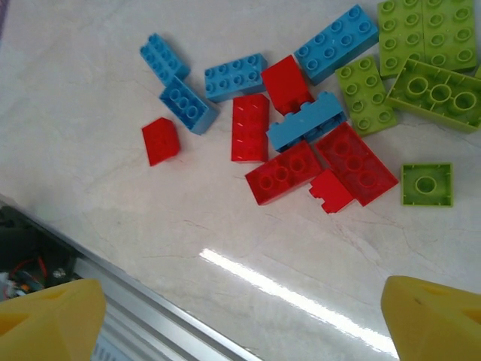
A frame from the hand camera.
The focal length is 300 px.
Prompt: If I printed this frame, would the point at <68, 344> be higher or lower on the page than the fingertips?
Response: Lower

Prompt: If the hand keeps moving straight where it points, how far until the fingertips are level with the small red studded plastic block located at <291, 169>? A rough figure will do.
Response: 7 in

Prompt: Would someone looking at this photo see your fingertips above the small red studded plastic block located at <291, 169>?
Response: No

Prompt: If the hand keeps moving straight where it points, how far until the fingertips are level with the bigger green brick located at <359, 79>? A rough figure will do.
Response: 8 in

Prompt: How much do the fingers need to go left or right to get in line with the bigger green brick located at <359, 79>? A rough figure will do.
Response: Right: 4 in

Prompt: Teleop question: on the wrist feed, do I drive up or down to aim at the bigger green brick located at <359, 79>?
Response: Up

